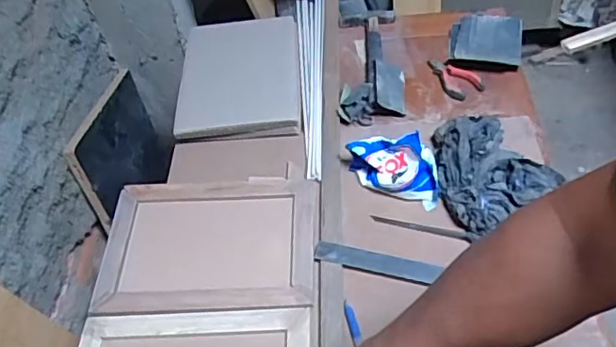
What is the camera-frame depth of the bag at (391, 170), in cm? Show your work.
Opposite edges: (349, 167), (436, 167)
Real size across the view ≈ 13.0 cm
Apparent size = 436 − 349 = 87 px
Focal length ≈ 550 px
Distance from the camera = focal length × real size ÷ apparent size = 550 × 13.0 ÷ 87 = 82.2 cm
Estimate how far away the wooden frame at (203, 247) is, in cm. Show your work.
Opposite edges: (104, 253), (313, 246)
Real size across the view ≈ 29.9 cm
Apparent size = √((313 − 104)² + (253 − 246)²) = 209 px
Distance from the camera = focal length × real size ÷ apparent size = 550 × 29.9 ÷ 209 = 78.7 cm
